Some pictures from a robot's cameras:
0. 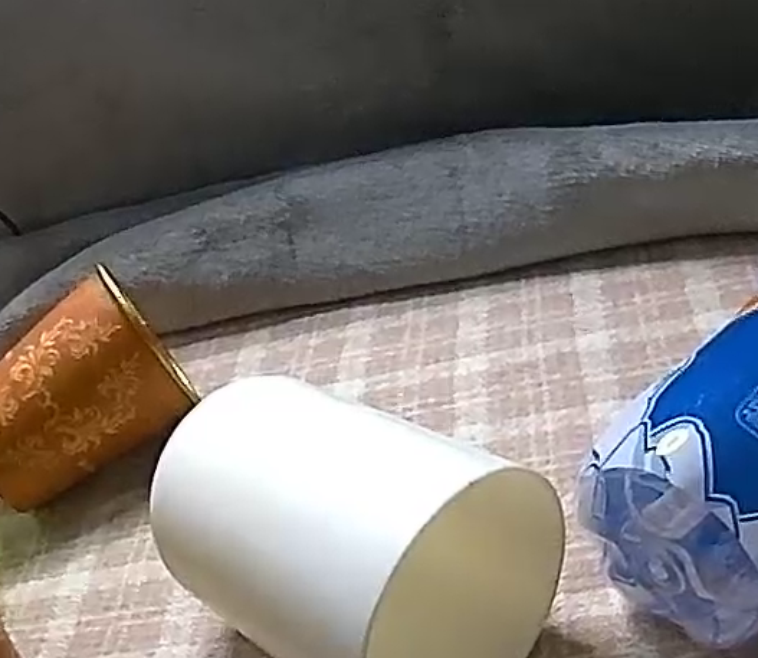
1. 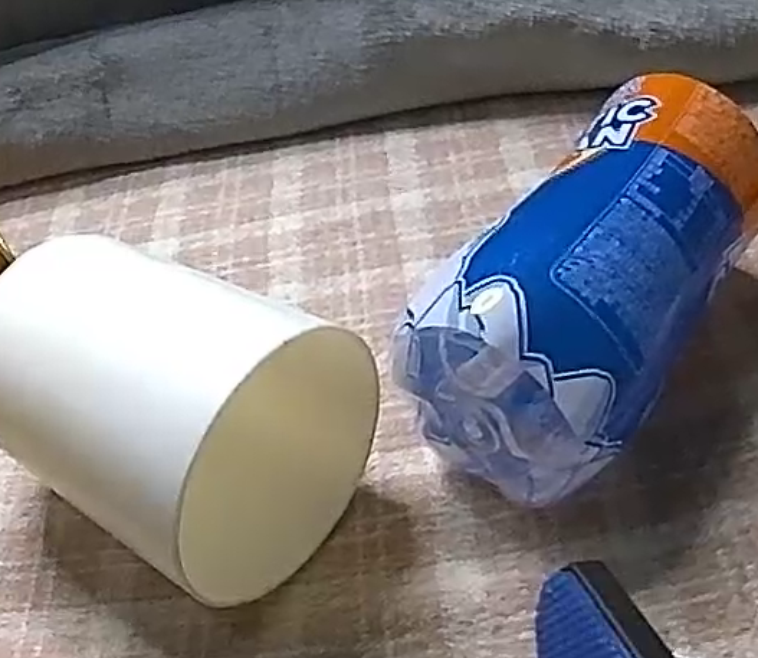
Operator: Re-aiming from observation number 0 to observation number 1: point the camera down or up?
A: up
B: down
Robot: B
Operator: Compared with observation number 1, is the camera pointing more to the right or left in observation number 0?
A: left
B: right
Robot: A
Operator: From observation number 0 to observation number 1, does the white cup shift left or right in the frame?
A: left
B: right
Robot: A
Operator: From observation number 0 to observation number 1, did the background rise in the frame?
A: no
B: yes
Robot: B
